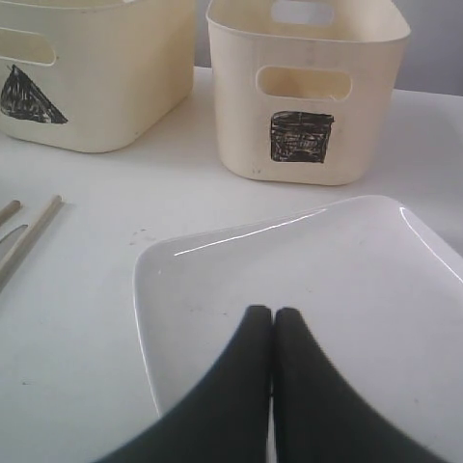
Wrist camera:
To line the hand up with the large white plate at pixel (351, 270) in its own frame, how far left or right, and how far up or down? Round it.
Go 0.06 m to the right and 0.10 m down.

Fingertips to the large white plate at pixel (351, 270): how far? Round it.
I'd put it at 0.26 m.

